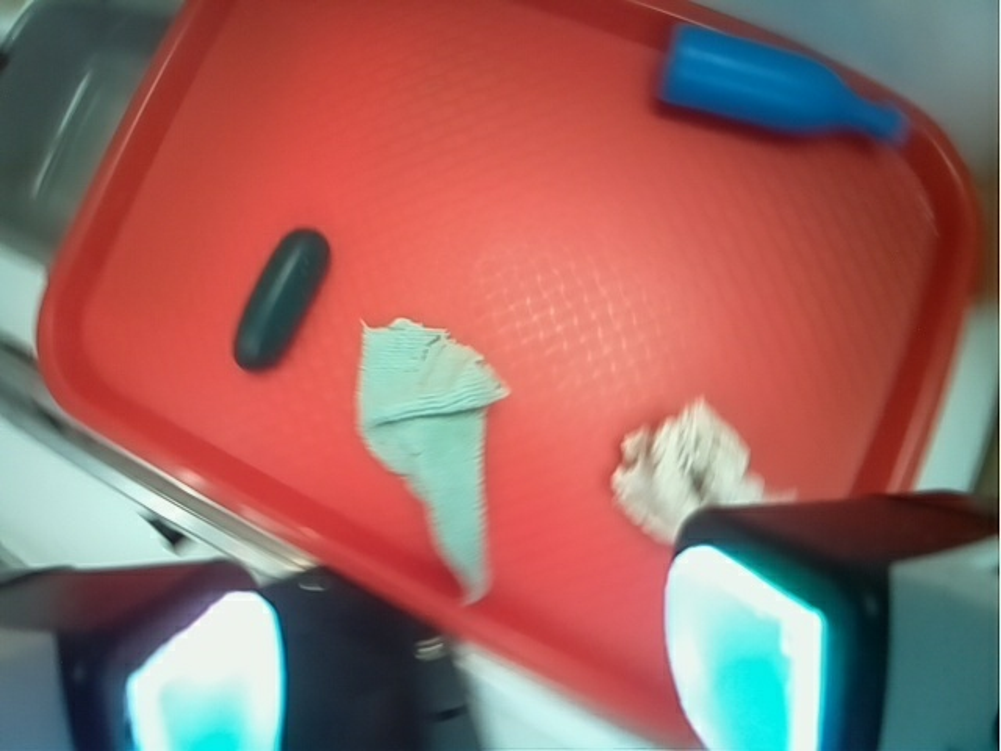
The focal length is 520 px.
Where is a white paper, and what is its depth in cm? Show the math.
Pixel: (685, 463)
Opposite edges: (622, 509), (746, 447)
Size in pixels = √((746 - 622)² + (509 - 447)²) = 139 px
Actual size ≈ 6.5 cm
Distance from the camera = focal length × actual size / size in pixels = 520 × 6.5 / 139 = 24.3 cm
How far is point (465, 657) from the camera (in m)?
0.24
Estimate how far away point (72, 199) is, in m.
0.30
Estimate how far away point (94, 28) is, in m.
0.31
